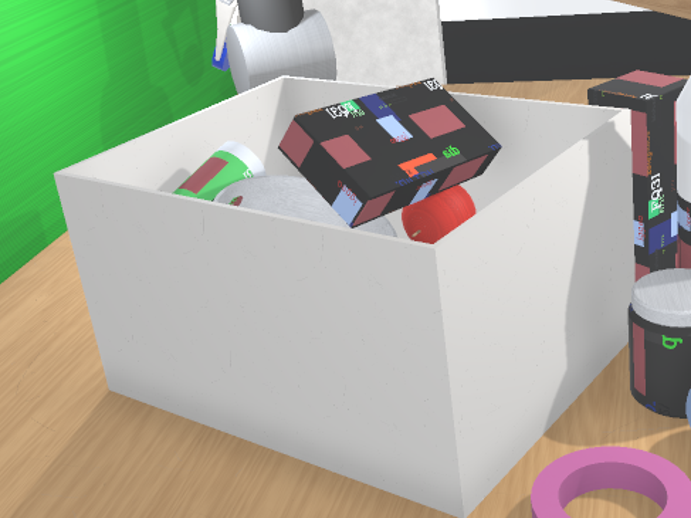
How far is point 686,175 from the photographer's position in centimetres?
85.7

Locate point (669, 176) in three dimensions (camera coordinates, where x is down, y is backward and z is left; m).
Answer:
(-0.078, -0.993, -0.307)

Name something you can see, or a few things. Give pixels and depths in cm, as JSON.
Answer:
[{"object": "box", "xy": [388, 149], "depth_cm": 87.8}]

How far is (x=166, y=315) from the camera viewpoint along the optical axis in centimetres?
91.7

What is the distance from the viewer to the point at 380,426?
800 mm

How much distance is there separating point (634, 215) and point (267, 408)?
1.305 ft

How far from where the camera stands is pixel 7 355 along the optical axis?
3.674 ft

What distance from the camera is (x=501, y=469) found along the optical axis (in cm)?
81.7

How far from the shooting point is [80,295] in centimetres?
122.8

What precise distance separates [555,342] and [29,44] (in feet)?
2.646

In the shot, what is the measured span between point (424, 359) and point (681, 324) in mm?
221

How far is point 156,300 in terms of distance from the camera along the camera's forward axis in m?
0.916

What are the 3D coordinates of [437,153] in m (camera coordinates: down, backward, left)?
(-0.090, -0.906, -0.079)

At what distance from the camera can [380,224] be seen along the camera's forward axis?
993 mm
